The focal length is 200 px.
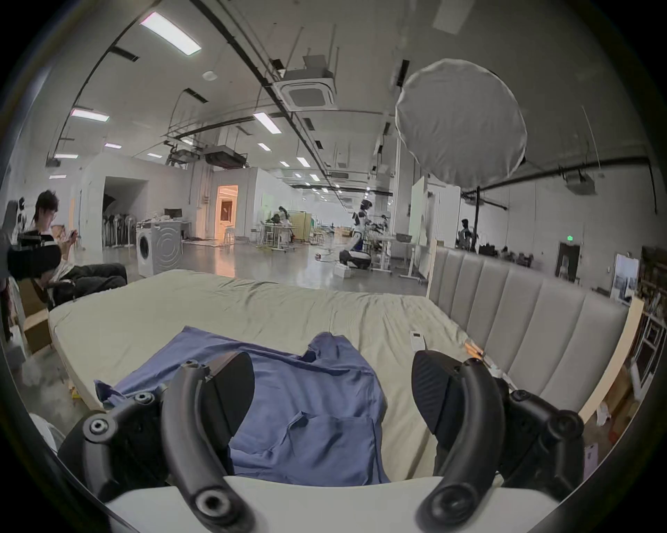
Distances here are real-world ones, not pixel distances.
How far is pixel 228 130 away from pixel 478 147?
26.904 feet

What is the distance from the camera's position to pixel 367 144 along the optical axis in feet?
23.426

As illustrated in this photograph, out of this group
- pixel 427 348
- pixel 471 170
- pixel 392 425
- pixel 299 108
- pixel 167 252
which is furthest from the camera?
pixel 299 108

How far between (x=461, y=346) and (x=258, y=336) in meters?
0.775

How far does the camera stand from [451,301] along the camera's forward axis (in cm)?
88.4

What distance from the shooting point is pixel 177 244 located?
236.6 cm

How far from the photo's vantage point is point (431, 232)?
3553 millimetres

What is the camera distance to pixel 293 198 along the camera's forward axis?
25.548 ft

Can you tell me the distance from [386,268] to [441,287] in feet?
11.688

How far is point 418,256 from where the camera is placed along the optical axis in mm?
4363

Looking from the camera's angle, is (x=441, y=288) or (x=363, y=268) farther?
(x=363, y=268)

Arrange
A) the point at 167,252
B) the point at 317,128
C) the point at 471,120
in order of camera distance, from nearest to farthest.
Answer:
the point at 471,120 < the point at 167,252 < the point at 317,128

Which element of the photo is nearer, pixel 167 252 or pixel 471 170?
pixel 471 170

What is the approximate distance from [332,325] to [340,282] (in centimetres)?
241.5

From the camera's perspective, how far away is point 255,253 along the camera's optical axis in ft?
17.048

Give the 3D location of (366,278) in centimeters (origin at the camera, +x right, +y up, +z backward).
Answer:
(60.4, -21.9, -358.5)

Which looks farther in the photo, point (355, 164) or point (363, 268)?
point (355, 164)

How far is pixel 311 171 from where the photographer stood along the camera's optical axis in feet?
24.994

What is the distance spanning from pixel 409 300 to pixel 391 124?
7.048 metres

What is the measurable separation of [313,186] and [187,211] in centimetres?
531.8

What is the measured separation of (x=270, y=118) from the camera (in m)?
3.662

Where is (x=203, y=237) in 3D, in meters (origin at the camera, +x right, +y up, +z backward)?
(-5.200, 1.176, -6.737)

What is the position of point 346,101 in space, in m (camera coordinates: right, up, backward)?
(0.402, 5.388, -4.935)
